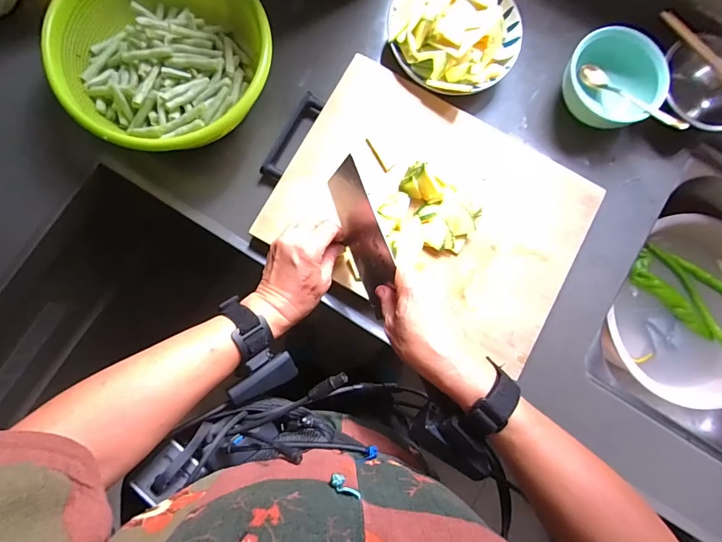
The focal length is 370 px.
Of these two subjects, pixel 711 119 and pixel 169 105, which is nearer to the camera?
pixel 169 105

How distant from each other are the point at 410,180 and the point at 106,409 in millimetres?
372

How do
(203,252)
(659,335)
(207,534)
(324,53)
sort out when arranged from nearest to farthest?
(207,534), (324,53), (659,335), (203,252)

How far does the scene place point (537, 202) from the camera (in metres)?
0.484

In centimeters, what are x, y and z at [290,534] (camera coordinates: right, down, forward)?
(-3.5, 13.0, 18.3)

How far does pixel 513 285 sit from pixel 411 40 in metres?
0.337

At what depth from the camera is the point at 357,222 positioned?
16.05 inches

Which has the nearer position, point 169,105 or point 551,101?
point 169,105

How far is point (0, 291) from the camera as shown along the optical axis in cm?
45.3

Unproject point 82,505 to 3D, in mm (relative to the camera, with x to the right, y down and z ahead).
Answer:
(-164, 137, 216)

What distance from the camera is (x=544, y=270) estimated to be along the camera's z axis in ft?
1.545

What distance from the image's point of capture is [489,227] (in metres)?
0.471

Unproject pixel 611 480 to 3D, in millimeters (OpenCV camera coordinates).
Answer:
(188, 157, 276)

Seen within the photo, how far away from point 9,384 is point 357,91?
680 mm

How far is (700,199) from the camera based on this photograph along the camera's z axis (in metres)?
0.699

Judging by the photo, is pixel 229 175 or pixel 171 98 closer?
pixel 171 98

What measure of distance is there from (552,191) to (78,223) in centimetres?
64.2

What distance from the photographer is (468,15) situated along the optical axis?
0.454m

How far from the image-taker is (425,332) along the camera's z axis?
0.434 meters

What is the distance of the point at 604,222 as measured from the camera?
50.7 cm

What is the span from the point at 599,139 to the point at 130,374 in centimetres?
62.2

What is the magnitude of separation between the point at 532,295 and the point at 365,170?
26.6 cm

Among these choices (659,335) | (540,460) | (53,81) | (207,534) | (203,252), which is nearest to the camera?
(207,534)
